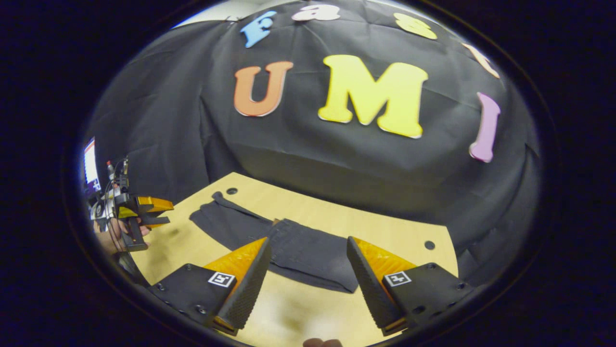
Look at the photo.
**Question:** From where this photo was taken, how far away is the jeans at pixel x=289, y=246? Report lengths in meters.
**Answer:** Around 0.362 meters

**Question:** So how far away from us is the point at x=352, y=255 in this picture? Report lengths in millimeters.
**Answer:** Around 121 millimeters

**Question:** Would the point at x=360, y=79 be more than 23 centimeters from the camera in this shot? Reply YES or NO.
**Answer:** YES

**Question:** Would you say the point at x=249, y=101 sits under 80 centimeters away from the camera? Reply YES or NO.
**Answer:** YES

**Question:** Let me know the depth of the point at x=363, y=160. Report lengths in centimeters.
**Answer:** Around 51.7 centimeters

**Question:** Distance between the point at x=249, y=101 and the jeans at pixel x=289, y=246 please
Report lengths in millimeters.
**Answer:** Around 626 millimeters

